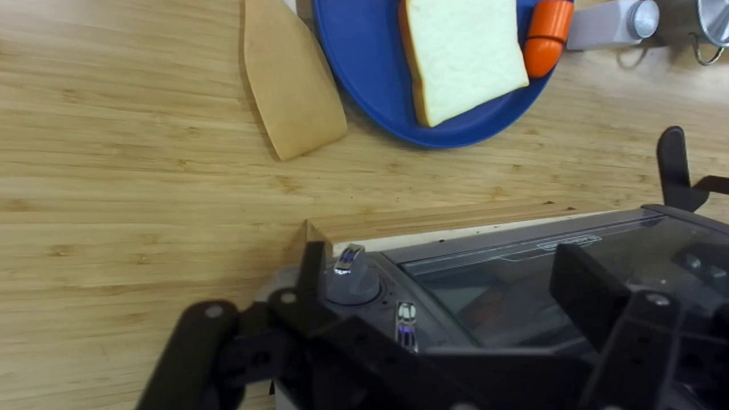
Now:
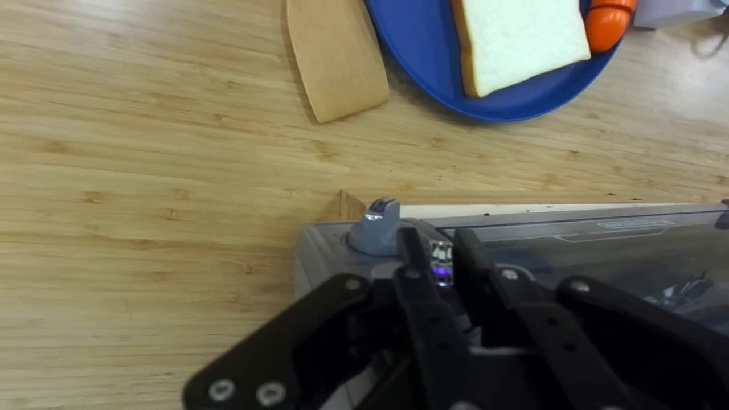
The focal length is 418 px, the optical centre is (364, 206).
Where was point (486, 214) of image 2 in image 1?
[441, 240]
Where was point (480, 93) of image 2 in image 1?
[432, 123]
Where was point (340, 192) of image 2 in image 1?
[306, 223]
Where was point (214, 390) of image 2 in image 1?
on the gripper
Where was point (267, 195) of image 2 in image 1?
[235, 231]
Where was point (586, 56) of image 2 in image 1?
[525, 83]
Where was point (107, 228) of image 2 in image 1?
[76, 278]
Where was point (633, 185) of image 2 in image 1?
[568, 190]
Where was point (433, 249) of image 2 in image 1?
[398, 307]
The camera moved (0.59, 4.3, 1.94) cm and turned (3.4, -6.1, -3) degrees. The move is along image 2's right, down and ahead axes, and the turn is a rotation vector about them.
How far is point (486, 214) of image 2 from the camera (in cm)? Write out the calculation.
Same point in image 1: (441, 240)
Lens distortion: small
Corrected for the turn = (441, 240) rotated by (-3.4, 6.1, 3) degrees = (486, 272)
Disparity in y = 272 - 214 = 58 px
Pixels from centre = 272 - 206 = 66 px
Depth = (focal length * move down - pixels from centre * move ahead) / disparity = (418 * 4.3 - 66 * 1.94) / 58 = (1797.4 - 128.04) / 58 = 1669.36 / 58 = 28.8 cm
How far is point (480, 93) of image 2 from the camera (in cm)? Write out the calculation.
Same point in image 1: (432, 123)
Lens distortion: small
Corrected for the turn = (432, 123) rotated by (-3.4, 6.1, 3) degrees = (481, 152)
Disparity in y = 152 - 93 = 59 px
Pixels from centre = 152 - 206 = -54 px
Depth = (focal length * move down - pixels from centre * move ahead) / disparity = (418 * 4.3 - (-54) * 1.94) / 59 = (1797.4 - (-104.76)) / 59 = 1902.16 / 59 = 32.2 cm
